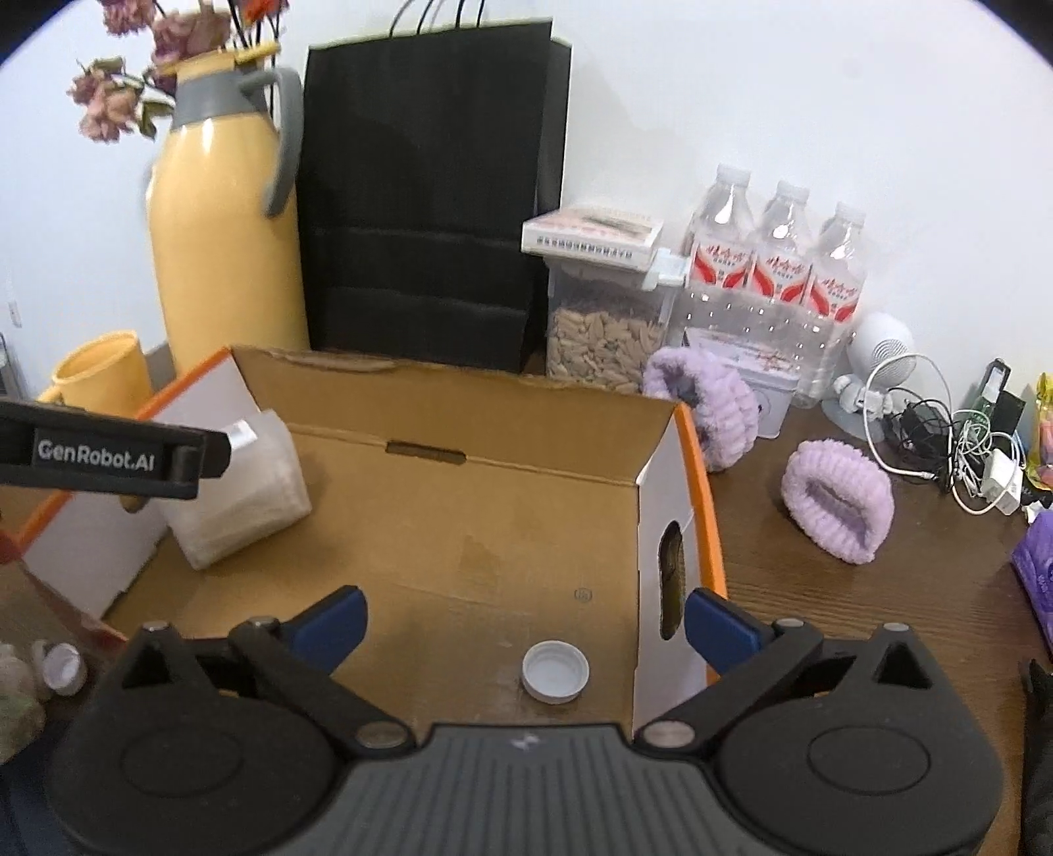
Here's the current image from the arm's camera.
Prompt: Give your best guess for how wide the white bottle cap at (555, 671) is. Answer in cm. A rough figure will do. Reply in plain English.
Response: Measured across, the white bottle cap at (555, 671) comes to 3 cm.

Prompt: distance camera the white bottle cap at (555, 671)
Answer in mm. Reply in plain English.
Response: The camera is separated from the white bottle cap at (555, 671) by 213 mm.

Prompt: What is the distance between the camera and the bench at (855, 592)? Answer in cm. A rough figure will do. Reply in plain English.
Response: In camera coordinates, the bench at (855, 592) has a depth of 27 cm.

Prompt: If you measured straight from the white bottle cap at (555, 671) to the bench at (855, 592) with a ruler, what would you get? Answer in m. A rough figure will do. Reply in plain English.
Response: The white bottle cap at (555, 671) and the bench at (855, 592) are 0.21 m apart.

